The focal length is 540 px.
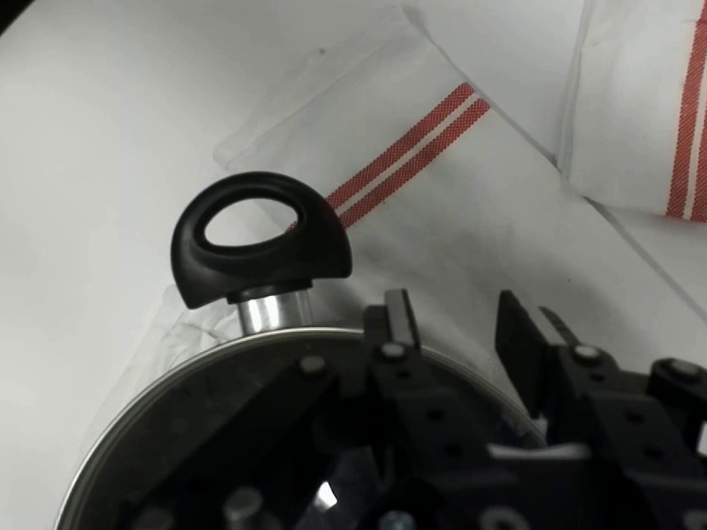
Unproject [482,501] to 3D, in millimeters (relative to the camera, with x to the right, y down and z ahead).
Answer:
(18, 33, 76)

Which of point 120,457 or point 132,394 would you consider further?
point 132,394

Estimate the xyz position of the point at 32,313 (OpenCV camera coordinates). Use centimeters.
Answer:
(-21.9, 3.3, 36.9)

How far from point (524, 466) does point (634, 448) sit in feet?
0.059

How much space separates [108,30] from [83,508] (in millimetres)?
307

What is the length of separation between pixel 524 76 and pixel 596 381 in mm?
285

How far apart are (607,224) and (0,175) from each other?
16.03 inches

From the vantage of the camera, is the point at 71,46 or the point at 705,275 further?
the point at 71,46

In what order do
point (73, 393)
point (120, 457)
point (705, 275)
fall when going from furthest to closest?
point (73, 393), point (705, 275), point (120, 457)

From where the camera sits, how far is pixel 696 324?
0.332m

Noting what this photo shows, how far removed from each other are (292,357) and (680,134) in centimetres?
28.1

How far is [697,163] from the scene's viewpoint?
1.103ft

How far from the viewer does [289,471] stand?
101 mm

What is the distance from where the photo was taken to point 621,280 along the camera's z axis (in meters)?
0.335

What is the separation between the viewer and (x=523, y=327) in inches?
5.85

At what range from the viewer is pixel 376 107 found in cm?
35.4

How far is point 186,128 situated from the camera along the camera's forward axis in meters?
0.367

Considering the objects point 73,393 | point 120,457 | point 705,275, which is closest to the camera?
point 120,457

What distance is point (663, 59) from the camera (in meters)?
0.341

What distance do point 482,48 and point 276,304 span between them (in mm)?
229

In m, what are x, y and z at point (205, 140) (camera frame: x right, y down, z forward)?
(-0.100, -0.084, 0.366)

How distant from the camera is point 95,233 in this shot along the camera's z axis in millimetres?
368

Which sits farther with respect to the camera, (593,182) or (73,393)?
(73,393)
